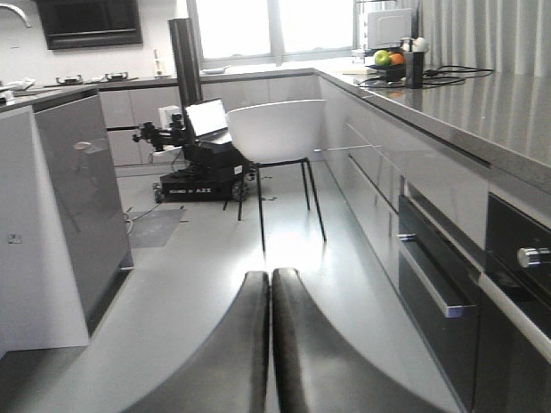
<question>How far into the scene is point 57,188, counting from the camera? Use a full sentence.</question>
<answer>Point 57,188 is at a depth of 5.1 feet.</answer>
<question>Give the 3D distance separating point 441,402 and the white chair at pixel 273,128. Use a full sentence.</question>
<answer>Taking depth into account, point 441,402 and the white chair at pixel 273,128 are 4.8 feet apart.</answer>
<question>what is distance of point 478,399 to the camera
Use a full sentence.</question>
<answer>Point 478,399 appears at a camera distance of 3.5 feet.</answer>
